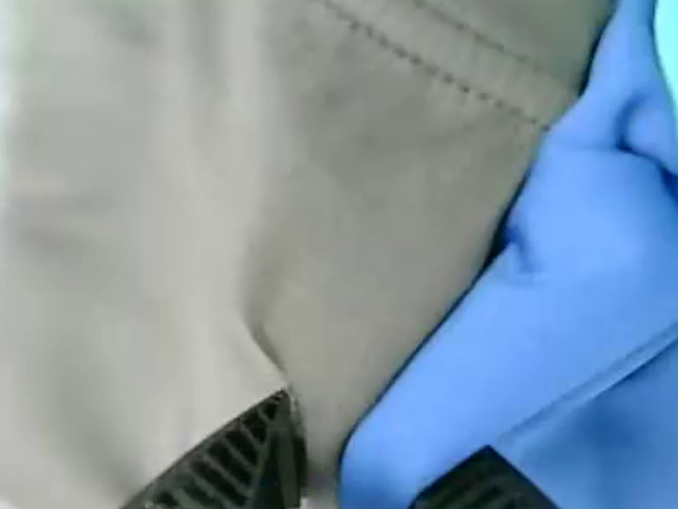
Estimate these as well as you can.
**Give an estimate of the distance between the point at (171, 27) and the point at (49, 300). I need it in inches. Number only.**
3.0

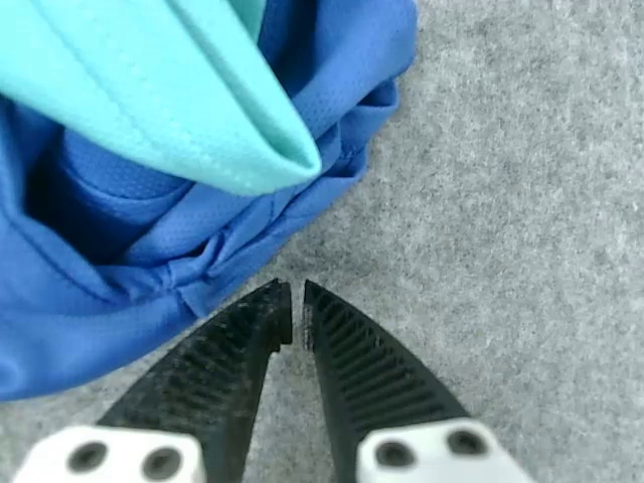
**Give an estimate of the distance between the point at (361, 307) and the point at (420, 453). I need it in inches. Number only.**
2.9

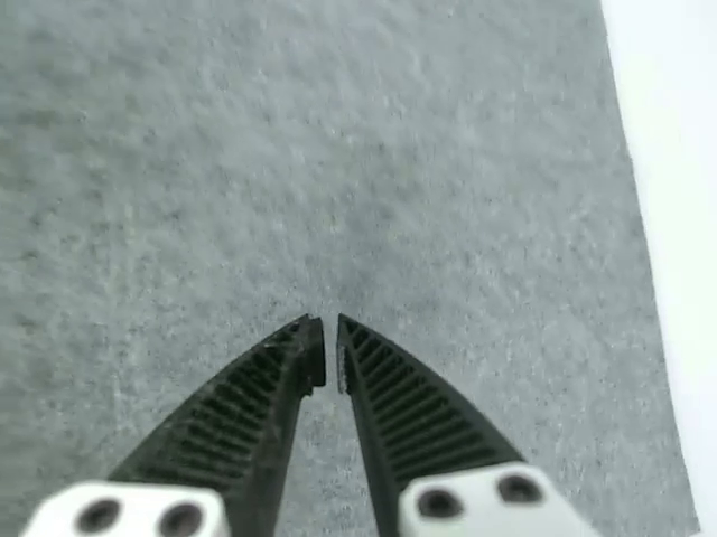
**Give an estimate of the distance between the point at (49, 489) and the point at (627, 28). I need it in inches. Number only.**
20.8

